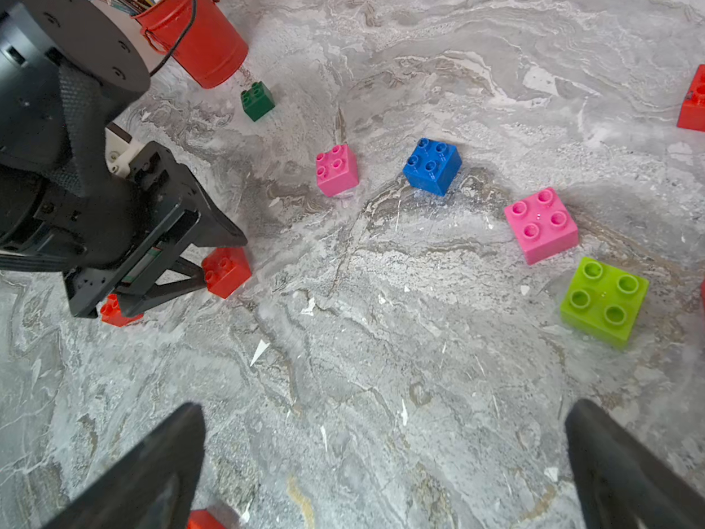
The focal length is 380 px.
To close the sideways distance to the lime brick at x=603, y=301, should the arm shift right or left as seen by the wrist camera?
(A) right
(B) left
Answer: (A) right
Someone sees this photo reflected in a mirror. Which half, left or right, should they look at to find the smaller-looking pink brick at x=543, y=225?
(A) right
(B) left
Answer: (B) left
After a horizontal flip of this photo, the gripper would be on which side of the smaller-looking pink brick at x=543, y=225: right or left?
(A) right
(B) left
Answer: (A) right
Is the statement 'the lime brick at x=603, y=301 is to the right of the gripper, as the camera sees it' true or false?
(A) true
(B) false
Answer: (A) true
